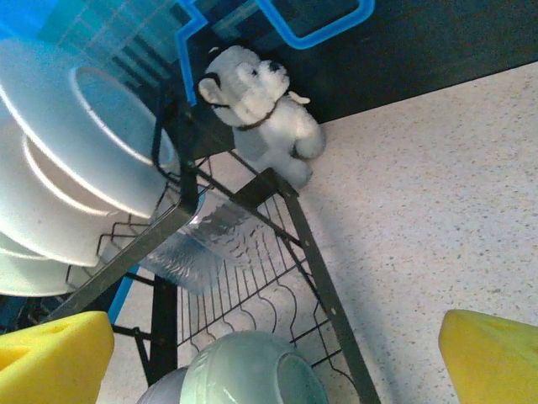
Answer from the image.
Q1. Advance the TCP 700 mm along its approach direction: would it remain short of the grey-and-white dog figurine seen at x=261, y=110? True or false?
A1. false

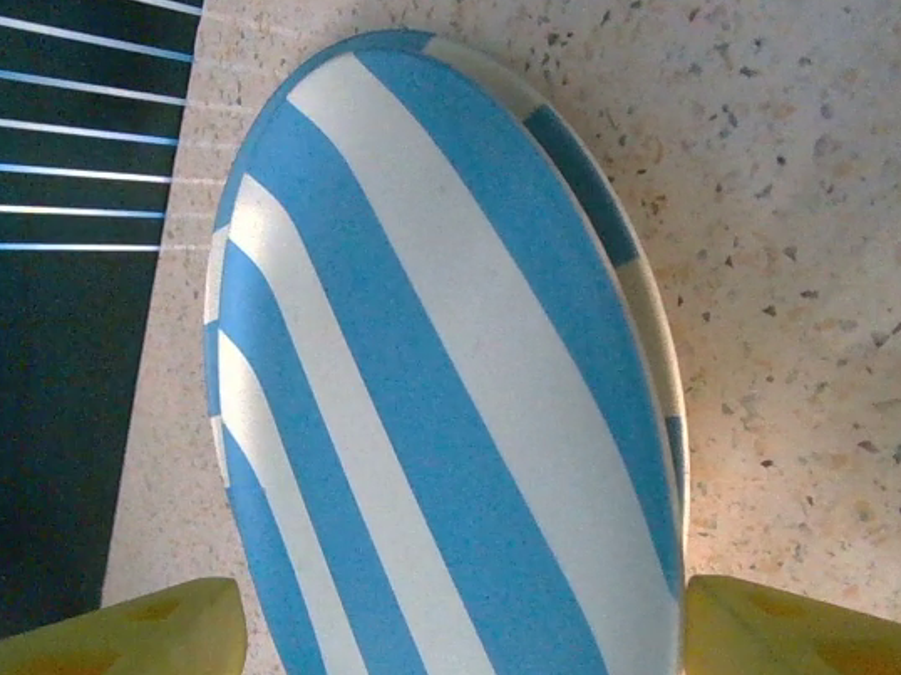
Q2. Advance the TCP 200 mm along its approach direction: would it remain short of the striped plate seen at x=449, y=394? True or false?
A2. false

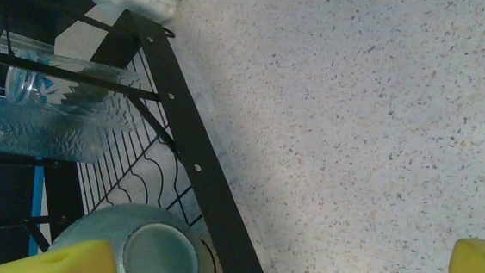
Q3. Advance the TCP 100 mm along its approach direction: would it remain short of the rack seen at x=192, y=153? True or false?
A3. true

